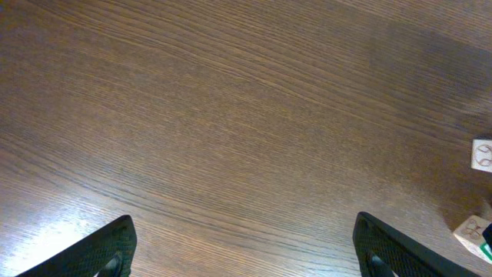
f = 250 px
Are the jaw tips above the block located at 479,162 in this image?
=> no
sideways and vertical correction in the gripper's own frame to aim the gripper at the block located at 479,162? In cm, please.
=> 24 cm to the right and 6 cm down
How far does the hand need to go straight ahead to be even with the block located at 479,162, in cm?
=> 14 cm
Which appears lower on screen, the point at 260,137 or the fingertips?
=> the fingertips
